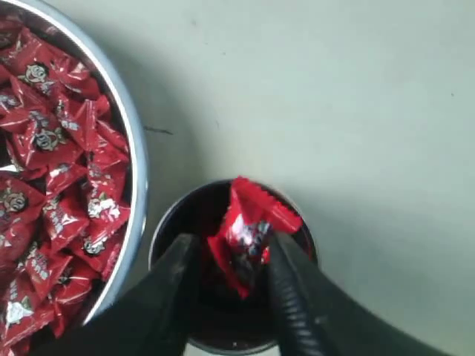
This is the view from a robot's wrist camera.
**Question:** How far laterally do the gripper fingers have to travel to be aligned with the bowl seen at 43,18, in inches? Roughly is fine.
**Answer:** 4 in left

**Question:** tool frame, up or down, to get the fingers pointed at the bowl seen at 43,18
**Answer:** up

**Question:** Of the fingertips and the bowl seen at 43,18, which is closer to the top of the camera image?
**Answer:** the bowl seen at 43,18

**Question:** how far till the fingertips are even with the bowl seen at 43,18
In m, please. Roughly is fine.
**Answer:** 0.11 m

